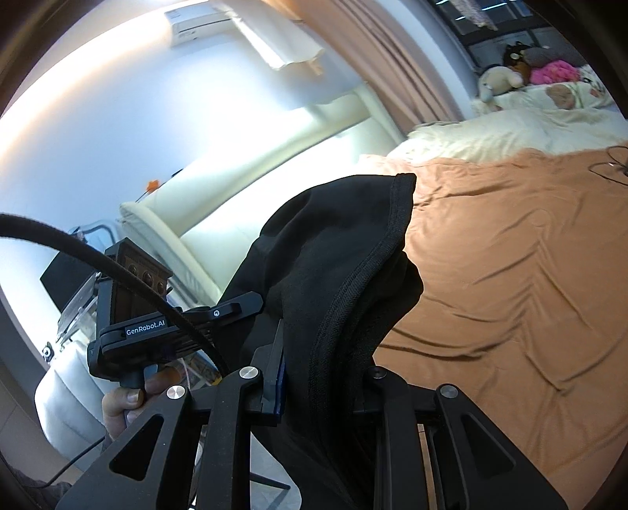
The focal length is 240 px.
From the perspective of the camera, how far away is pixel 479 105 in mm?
1026

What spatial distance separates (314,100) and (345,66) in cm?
51.7

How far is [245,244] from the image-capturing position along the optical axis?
3.407ft

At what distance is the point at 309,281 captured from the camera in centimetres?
9.3

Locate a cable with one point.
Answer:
(612, 165)

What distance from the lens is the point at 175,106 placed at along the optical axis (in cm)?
100.2

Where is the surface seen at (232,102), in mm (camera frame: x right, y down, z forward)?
(-452, -937, 1141)

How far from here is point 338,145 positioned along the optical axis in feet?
4.484

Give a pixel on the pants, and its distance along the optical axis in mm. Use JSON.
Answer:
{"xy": [338, 275], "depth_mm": 86}

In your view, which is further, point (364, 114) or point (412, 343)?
point (364, 114)

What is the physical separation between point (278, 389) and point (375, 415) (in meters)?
0.032

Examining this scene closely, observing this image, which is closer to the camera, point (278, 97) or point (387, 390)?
point (387, 390)

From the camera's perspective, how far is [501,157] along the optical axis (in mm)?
646

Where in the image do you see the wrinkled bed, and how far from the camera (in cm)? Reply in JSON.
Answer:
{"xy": [510, 275], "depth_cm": 34.6}

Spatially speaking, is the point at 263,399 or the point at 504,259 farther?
the point at 504,259

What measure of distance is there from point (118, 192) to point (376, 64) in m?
1.808

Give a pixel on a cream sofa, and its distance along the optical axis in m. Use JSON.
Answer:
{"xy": [236, 212], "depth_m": 1.035}

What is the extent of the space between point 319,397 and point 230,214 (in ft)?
3.435

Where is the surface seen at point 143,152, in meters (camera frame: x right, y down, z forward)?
(-0.876, -0.590, 0.963)

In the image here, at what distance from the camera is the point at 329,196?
0.369 ft

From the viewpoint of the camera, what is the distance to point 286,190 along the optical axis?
3.829 feet
